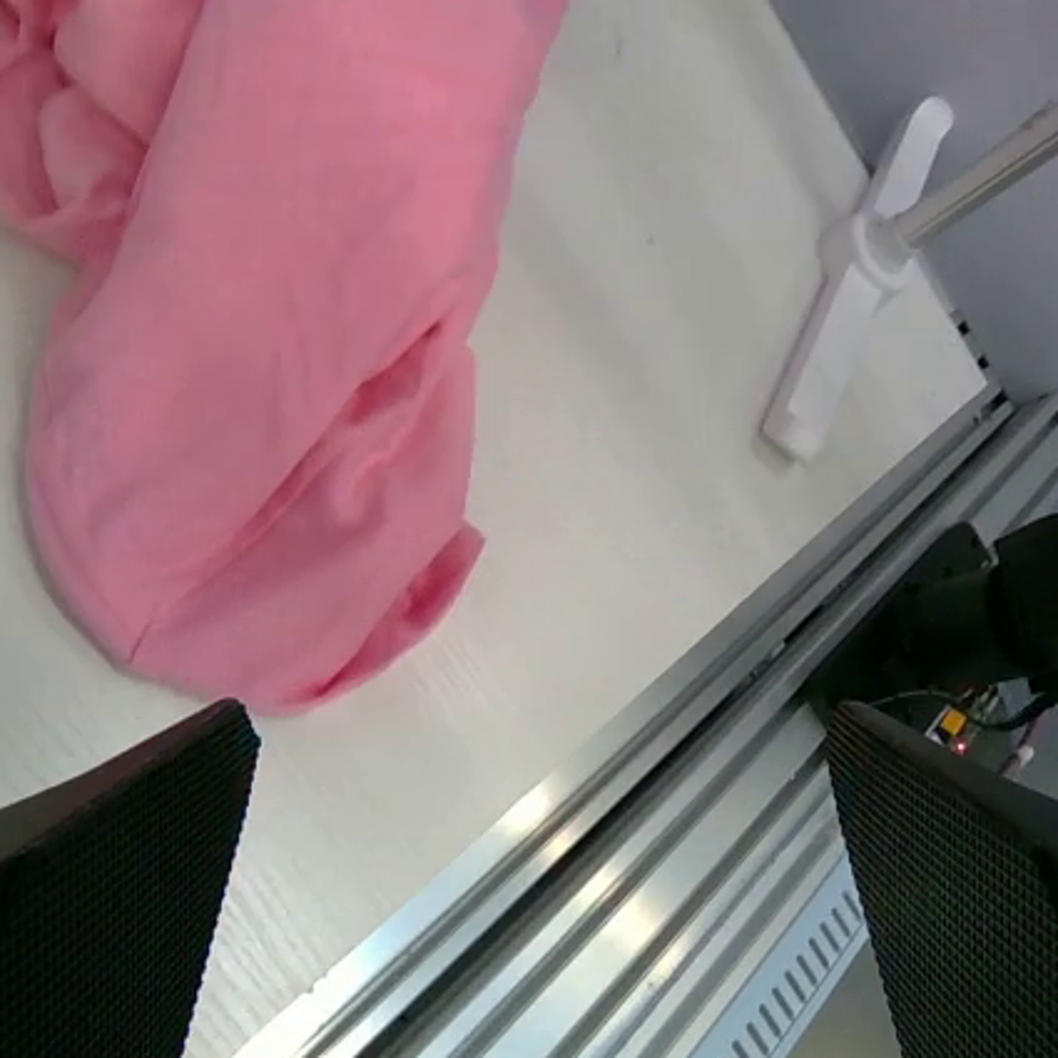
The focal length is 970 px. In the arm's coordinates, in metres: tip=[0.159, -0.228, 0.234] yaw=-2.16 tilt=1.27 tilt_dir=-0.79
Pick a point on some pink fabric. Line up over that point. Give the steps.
Pink fabric: pixel (270, 180)
Going straight down, the gripper lands at: (188, 848)
Error right in the image ≈ -0.021 m, after correcting for the viewing angle (in raw pixels, the point is right of the landing spot)
Error up in the image ≈ 0.211 m
Image right, in the arm's axes = (cos(yaw), sin(yaw)) = (cos(-2.16), sin(-2.16)) = (-0.556, -0.831)
Image up, in the arm's axes = (-sin(yaw), cos(yaw)) = (0.831, -0.556)
Move = error right * image right + error up * image up = -0.021 * (-0.556, -0.831) + 0.211 * (0.831, -0.556) = (0.187, -0.100) m
Goal = tip + move = (0.159, -0.228) + (0.187, -0.100) = (0.346, -0.328) m
Distance to move = sqrt(0.187^2 + (-0.100)^2) = 0.212 m
Lined up to begin with (within 0.02 m)? 0.212 >= 0.02, so no
